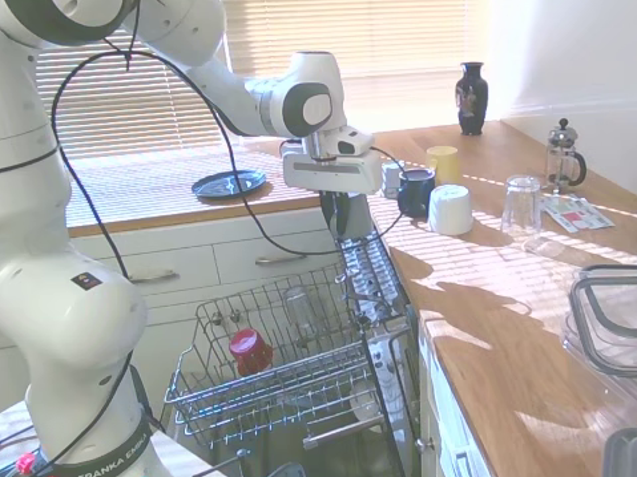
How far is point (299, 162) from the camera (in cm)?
98.6
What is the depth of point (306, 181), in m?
0.995
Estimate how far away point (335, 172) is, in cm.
95.8
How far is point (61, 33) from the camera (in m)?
0.471
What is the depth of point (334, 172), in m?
0.959
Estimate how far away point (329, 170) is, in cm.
96.3
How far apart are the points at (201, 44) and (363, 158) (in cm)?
34.9
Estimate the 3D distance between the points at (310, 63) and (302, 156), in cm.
18.6
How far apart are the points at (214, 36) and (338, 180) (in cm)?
37.2
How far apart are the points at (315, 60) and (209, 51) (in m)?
0.228
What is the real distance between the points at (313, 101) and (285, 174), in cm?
22.2
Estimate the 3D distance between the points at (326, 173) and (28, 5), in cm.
56.6
